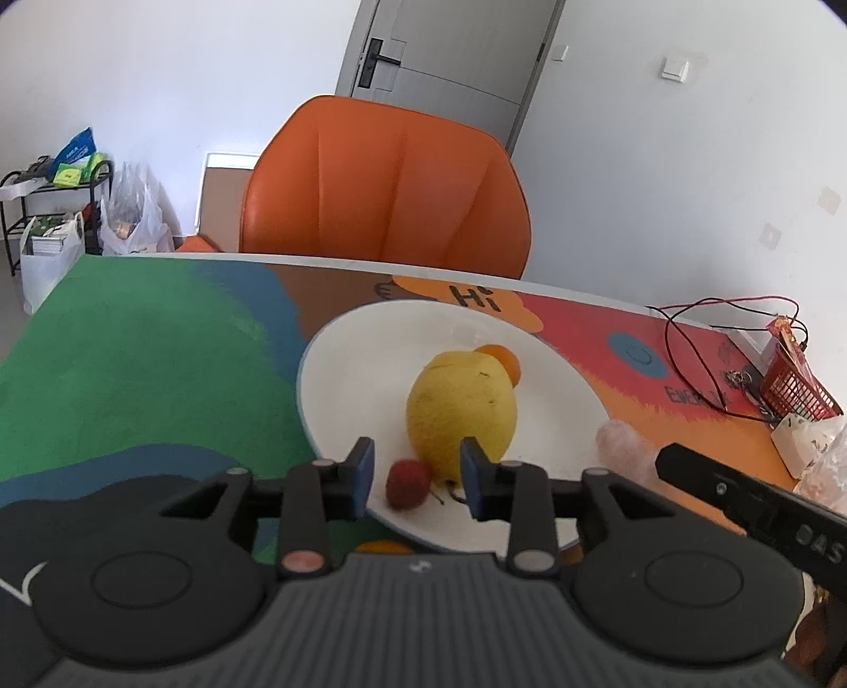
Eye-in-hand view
To get to the spot where the yellow pear-shaped fruit at (463,395) is, the white plate at (360,366) should go, by the camera's axes, 5.9cm to the right, 1.2cm down and 5.7cm back.
Vertical direction of the white plate at (360,366) from the small red fruit at (407,486) in the frame: up
